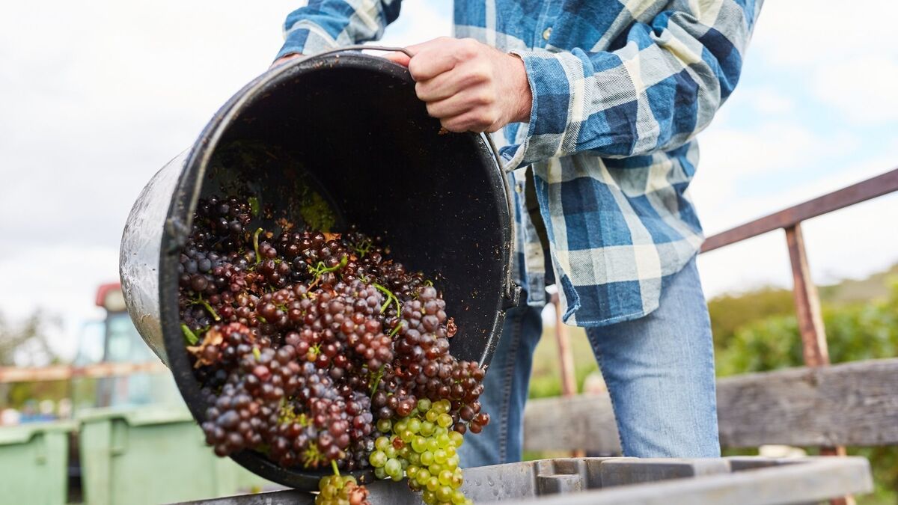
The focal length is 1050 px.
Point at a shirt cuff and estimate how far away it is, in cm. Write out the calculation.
Position in the image: (543, 107)
Opposite edges: (536, 161), (551, 52)
Size in the image = sqrt((551 - 536)**2 + (161 - 52)**2) = 110 px
True size ~ 10.3 cm
Depth = focal length * true size / size in the image = 1050 * 10.3 / 110 = 98.3 cm
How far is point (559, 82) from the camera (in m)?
0.981
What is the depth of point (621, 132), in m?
1.015
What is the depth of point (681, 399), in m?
1.105
